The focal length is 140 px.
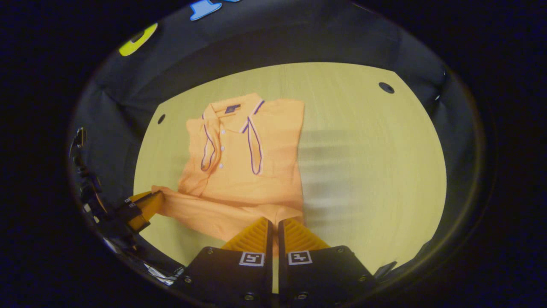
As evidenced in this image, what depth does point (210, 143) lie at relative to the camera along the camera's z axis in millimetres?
286

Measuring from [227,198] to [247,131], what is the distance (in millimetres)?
167

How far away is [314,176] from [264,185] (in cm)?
9.2

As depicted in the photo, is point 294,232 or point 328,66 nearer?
point 294,232

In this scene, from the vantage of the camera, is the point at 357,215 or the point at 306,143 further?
the point at 306,143

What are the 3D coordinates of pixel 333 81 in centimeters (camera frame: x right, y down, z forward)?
(17.0, -24.4, 30.8)

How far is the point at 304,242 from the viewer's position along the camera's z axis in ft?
0.267

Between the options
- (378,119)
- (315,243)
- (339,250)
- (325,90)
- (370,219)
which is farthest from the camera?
(325,90)

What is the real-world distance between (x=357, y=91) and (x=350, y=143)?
189 millimetres

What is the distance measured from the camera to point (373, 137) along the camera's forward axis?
227 millimetres

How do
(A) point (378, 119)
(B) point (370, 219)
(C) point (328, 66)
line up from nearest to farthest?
(B) point (370, 219) < (A) point (378, 119) < (C) point (328, 66)

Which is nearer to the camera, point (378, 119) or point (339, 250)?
point (339, 250)

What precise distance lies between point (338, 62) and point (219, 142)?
50.2cm

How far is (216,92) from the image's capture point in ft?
1.298

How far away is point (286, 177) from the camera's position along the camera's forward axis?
0.238m

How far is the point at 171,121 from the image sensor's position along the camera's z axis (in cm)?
40.2

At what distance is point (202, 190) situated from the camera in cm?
26.5

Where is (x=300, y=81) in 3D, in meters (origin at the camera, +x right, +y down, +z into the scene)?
(0.078, -0.249, 0.332)

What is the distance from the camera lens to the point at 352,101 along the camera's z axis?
0.887 feet

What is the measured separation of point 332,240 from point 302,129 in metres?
0.248

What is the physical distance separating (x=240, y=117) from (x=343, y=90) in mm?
282

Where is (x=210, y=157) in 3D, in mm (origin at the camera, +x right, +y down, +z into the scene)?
(-133, -1, 267)

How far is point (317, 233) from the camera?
0.621ft
